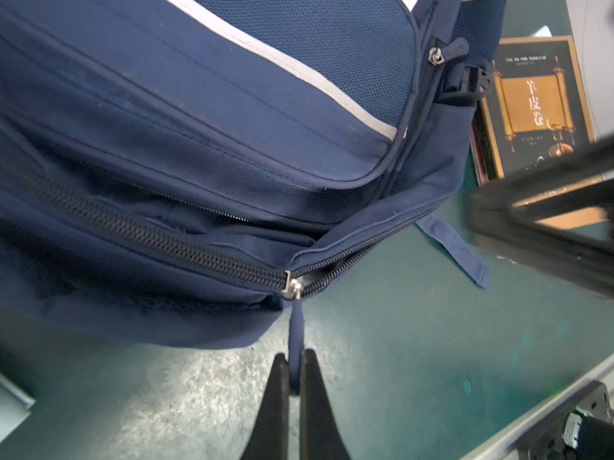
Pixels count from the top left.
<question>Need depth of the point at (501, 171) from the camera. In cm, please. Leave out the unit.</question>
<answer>30.4</answer>
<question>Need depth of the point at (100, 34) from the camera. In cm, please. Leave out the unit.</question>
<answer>8.9</answer>
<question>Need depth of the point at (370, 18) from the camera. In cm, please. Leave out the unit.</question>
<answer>14.4</answer>
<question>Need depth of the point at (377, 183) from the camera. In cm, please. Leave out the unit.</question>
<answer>16.8</answer>
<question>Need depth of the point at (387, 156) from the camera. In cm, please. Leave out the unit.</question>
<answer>15.9</answer>
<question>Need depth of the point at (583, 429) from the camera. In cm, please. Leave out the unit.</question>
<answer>31.7</answer>
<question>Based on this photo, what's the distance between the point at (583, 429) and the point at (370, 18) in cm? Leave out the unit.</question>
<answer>45.5</answer>
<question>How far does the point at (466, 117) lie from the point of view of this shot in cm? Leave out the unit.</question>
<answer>18.2</answer>
